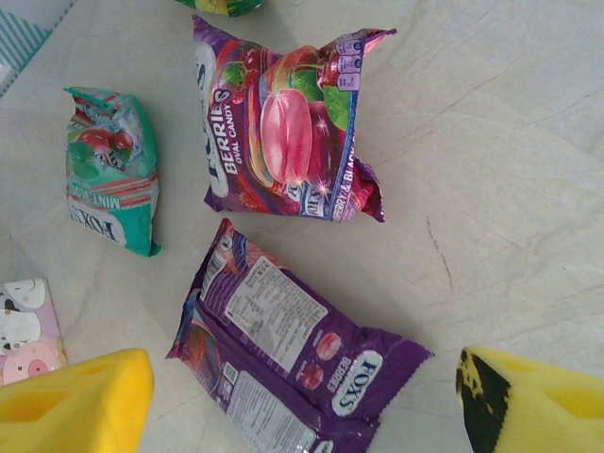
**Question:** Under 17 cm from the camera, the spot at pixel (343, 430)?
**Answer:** no

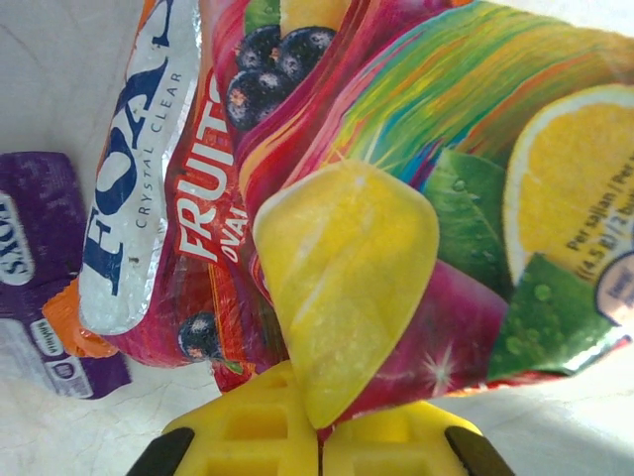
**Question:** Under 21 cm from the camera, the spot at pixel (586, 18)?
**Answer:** yes

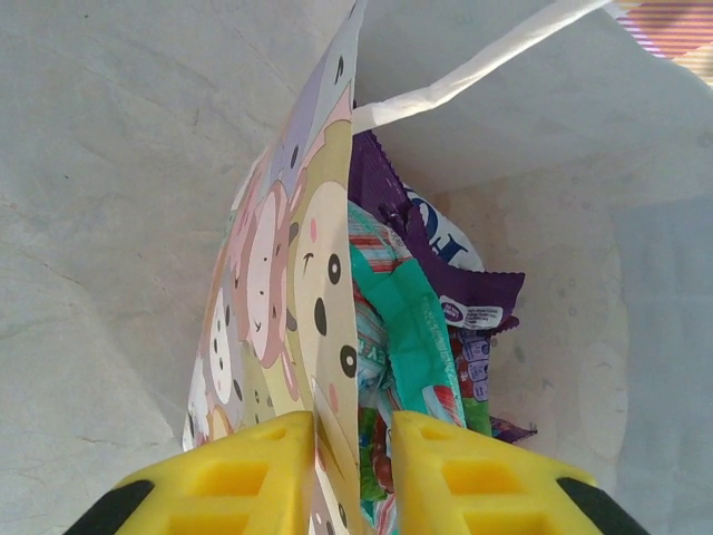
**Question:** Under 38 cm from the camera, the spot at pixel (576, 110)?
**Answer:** yes

